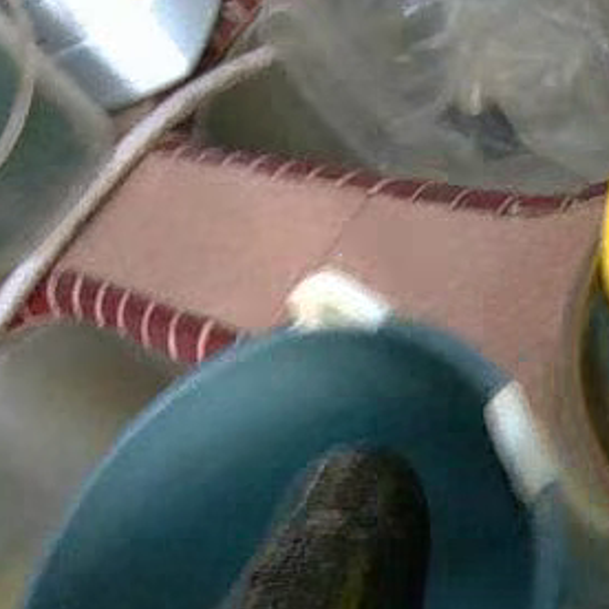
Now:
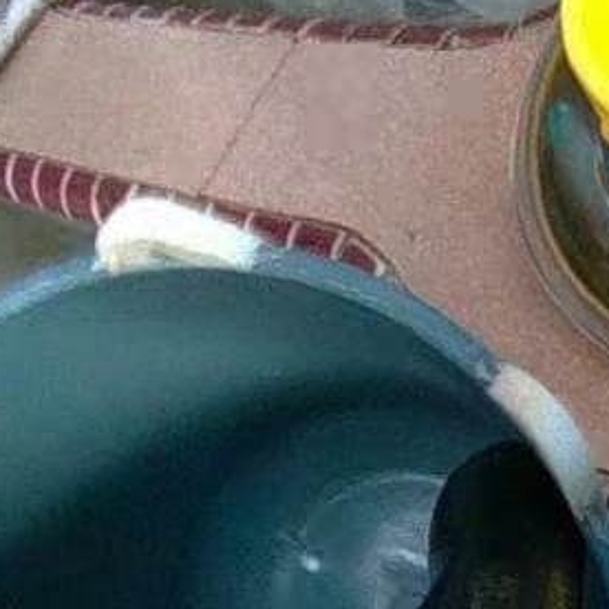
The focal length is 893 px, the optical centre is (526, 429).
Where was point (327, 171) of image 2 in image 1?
hidden
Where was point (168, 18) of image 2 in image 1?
[255, 167]
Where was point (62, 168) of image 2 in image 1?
[147, 299]
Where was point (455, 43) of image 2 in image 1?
[514, 210]
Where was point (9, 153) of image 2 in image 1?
[101, 281]
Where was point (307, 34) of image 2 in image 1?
[379, 191]
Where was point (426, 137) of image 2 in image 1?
[482, 300]
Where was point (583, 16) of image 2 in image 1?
out of view
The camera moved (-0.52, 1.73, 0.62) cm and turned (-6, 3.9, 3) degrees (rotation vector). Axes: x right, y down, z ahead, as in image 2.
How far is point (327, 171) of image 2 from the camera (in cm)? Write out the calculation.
In image 1: hidden, so can't triangulate
Depth by eye: about 25.5 cm
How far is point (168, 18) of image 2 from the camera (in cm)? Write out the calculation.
In image 1: (255, 167)
Lens distortion: small
Corrected for the turn = (255, 167) rotated by (6, -3.9, -3) degrees = (159, 71)
Disparity in y = 71 - 18 = 53 px
Pixels from centre = 71 - 429 = -358 px
Depth = (focal length * move down - pixels from centre * move ahead) / disparity = (893 * 1.73 - (-358) * 0.62) / 53 = (1544.89 - (-221.96)) / 53 = 1766.85 / 53 = 33.3 cm
